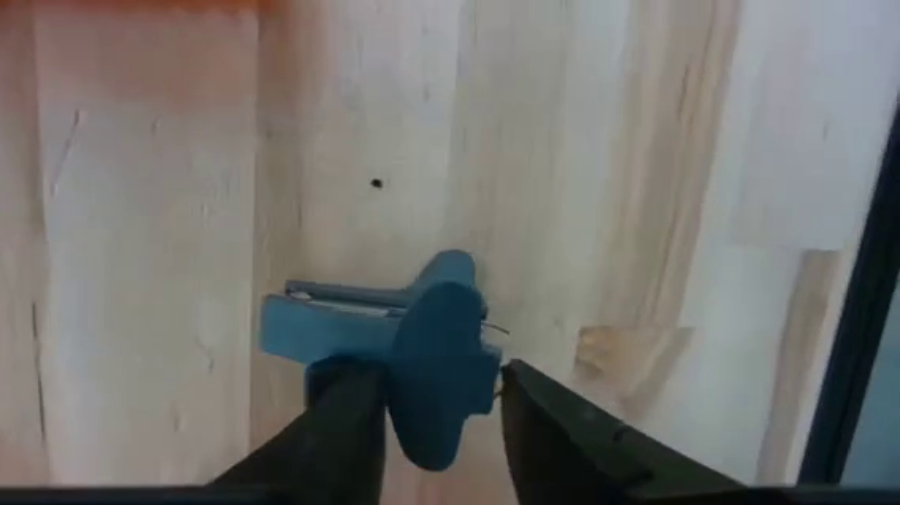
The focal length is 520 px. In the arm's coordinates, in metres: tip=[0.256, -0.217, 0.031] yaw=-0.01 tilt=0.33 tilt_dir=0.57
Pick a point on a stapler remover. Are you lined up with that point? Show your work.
Stapler remover: at (329, 324)
Where the gripper would land: (444, 383)
Error right in the image ≈ -0.024 m
Error up in the image ≈ 0.014 m
Image right, in the arm's axes = (cos(yaw), sin(yaw)) = (cos(-0.01), sin(-0.01)) = (1.000, -0.010)
Image up, in the arm's axes = (-sin(yaw), cos(yaw)) = (0.010, 1.000)
Move = error right × image right + error up × image up = -0.024 × (1.000, -0.010) + 0.014 × (0.010, 1.000) = (-0.024, 0.014) m
Target = tip + move = (0.256, -0.217) + (-0.024, 0.014) = (0.232, -0.203) m
Distance to move = √((-0.024)² + 0.014²) = 0.028 m
Lined up (within 0.02 m)? 0.028 ≥ 0.02, so no
